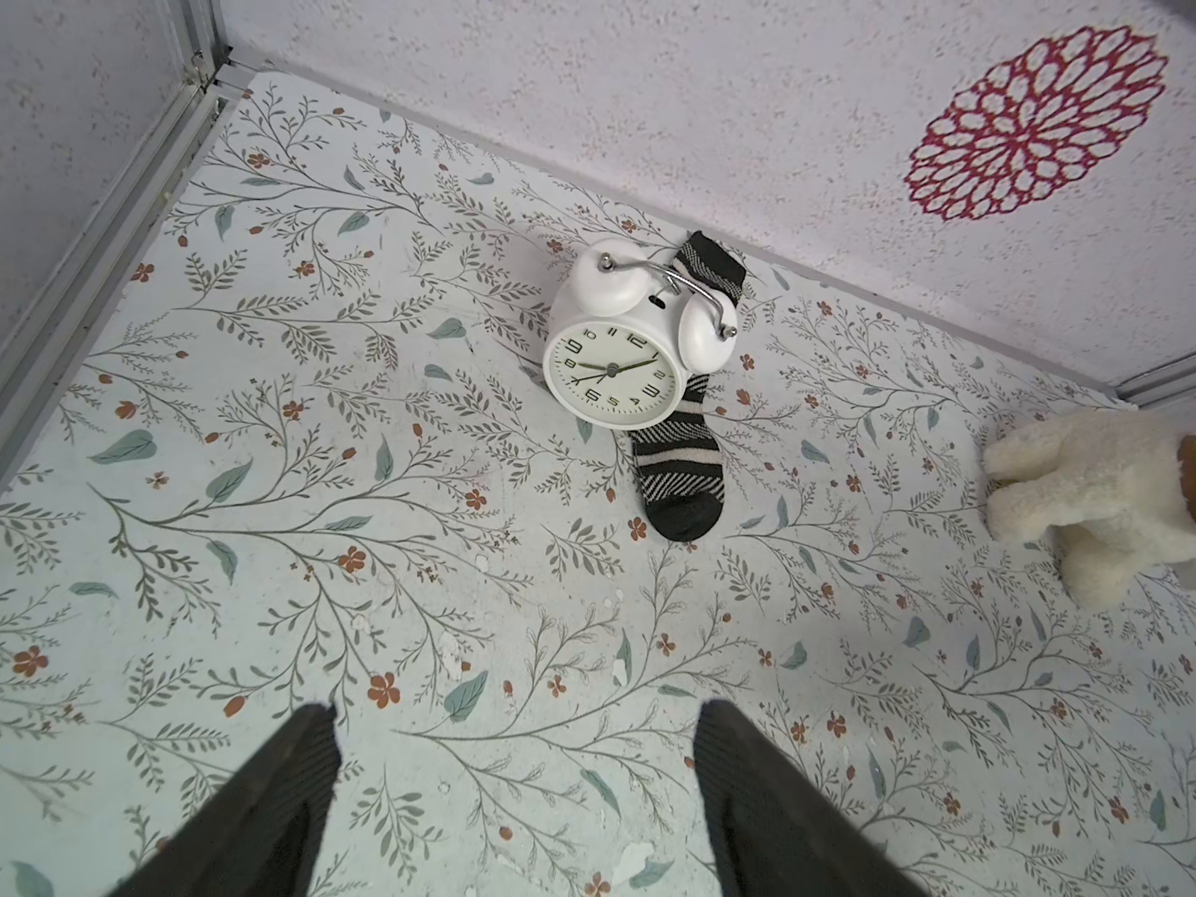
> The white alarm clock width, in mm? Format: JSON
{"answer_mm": 101}
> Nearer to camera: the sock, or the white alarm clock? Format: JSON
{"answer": "white alarm clock"}
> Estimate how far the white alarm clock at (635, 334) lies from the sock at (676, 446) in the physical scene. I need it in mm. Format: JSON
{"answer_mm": 128}
